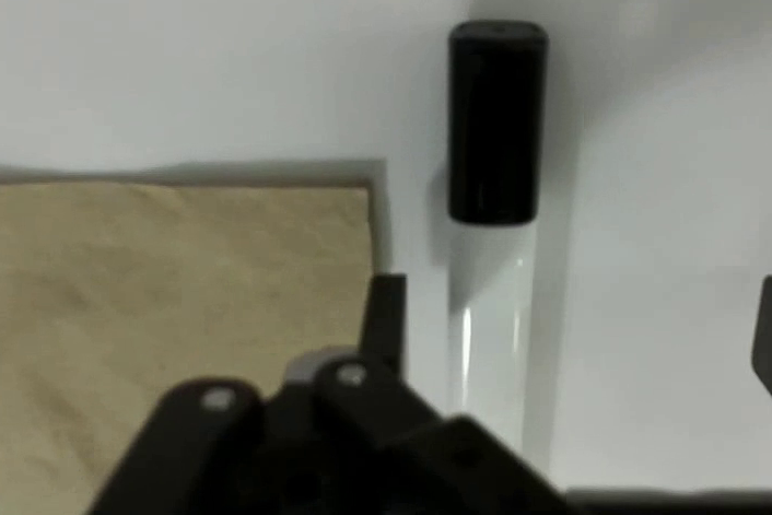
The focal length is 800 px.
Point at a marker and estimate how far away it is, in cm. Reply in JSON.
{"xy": [496, 45], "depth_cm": 13.7}
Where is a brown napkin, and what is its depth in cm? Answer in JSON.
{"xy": [113, 289], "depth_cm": 17.9}
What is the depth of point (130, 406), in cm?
19.2
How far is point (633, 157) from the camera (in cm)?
15.9
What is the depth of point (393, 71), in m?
0.154
